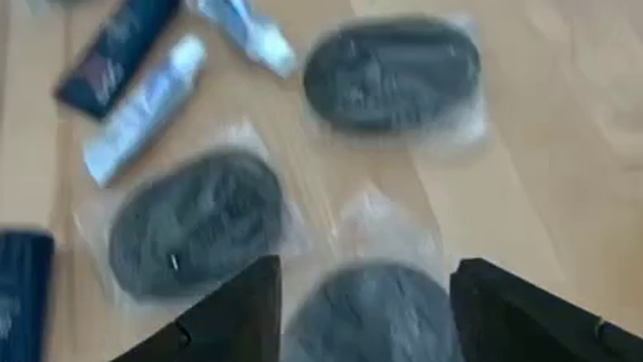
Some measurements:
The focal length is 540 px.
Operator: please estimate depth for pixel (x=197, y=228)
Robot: ~10.8 inches
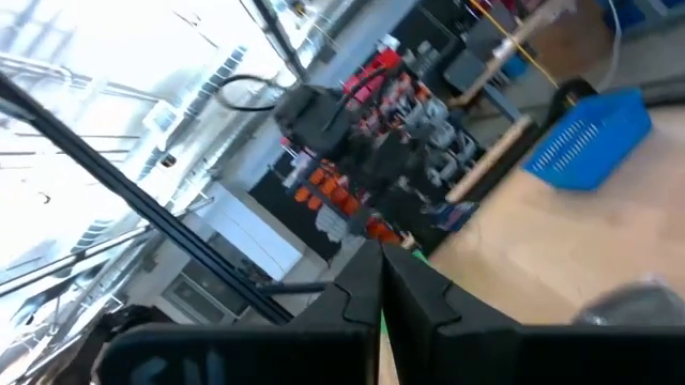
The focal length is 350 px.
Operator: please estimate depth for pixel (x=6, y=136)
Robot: ~104.6 inches
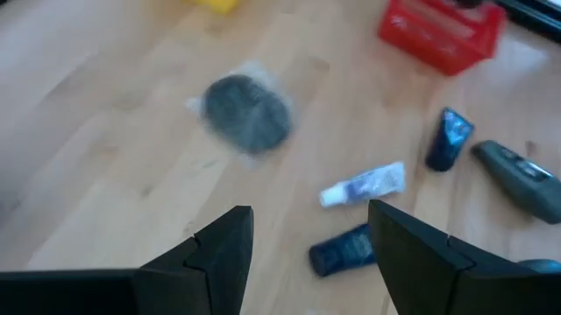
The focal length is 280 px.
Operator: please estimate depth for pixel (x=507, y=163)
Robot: ~12.4 inches
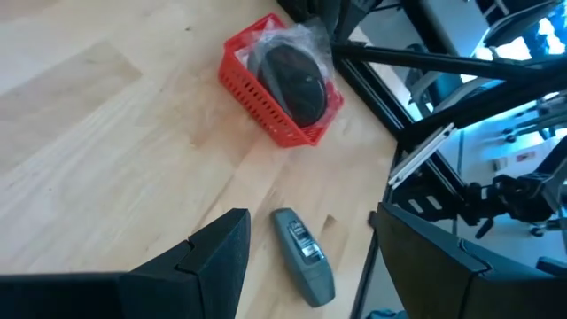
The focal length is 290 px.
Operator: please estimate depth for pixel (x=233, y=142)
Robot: ~13.4 inches
